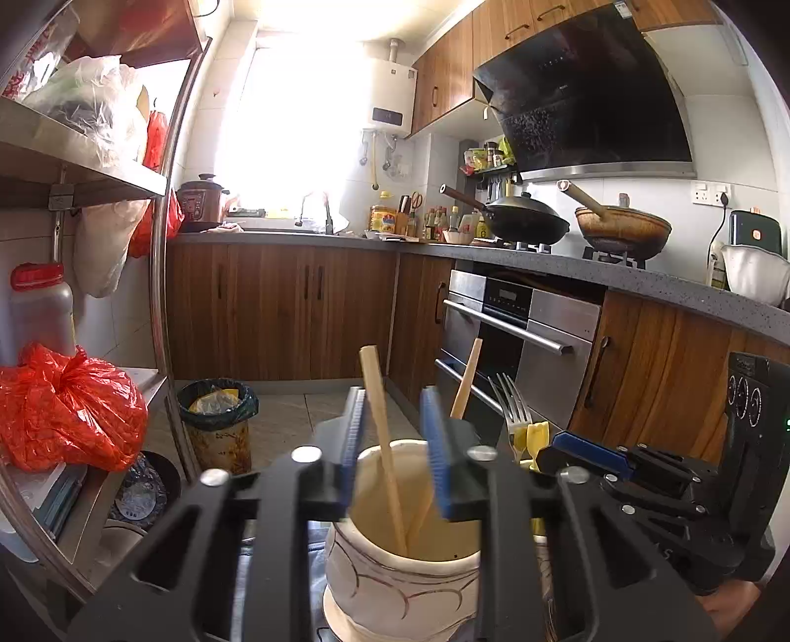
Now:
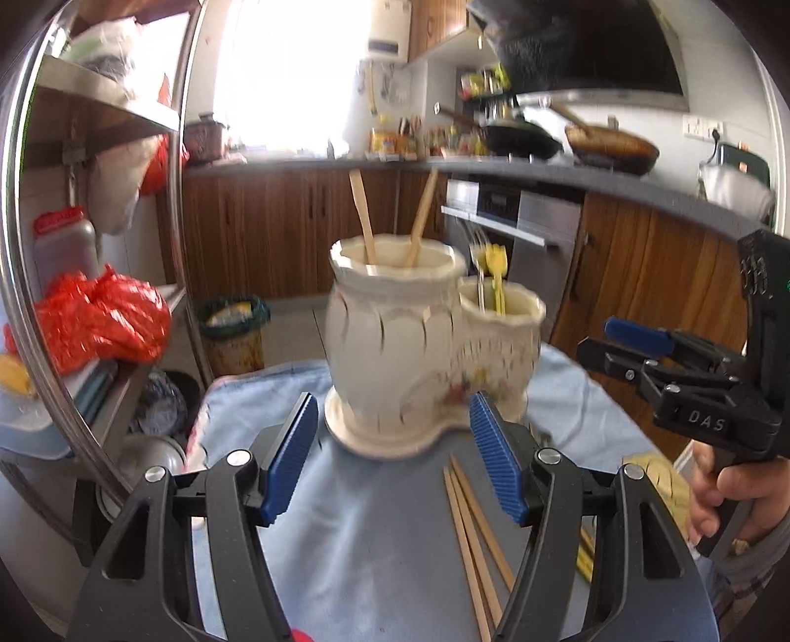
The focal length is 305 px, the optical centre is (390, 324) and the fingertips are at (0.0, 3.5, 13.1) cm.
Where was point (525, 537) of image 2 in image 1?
out of view
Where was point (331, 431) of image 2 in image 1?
[334, 633]
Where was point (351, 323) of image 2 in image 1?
[361, 585]
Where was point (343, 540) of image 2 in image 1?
out of view
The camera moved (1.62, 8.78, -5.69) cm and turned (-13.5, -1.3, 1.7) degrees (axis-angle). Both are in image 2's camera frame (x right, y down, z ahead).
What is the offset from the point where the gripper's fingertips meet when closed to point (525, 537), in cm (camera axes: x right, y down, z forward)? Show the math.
In image 1: out of view, so can't triangulate
Depth by eye ≈ 15.7 cm
Right of the camera ≈ 9.3 cm
Down from the camera ≈ 14.8 cm
Offset = (right, down, depth) - fingertips = (9.3, 14.8, 15.7) - (0.0, 3.5, 13.1) = (9.3, 11.3, 2.6) cm
Is that point where the fingertips would close? no
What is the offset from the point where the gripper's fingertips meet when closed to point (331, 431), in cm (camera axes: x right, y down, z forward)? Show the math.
In image 1: (334, 633)
Lens distortion: too large to triangulate
Depth by eye ≈ 22.1 cm
Right of the camera ≈ -4.6 cm
Down from the camera ≈ 8.3 cm
Offset = (right, down, depth) - fingertips = (-4.6, 8.3, 22.1) - (0.0, 3.5, 13.1) = (-4.6, 4.8, 9.0) cm
Is that point where the fingertips would close? no
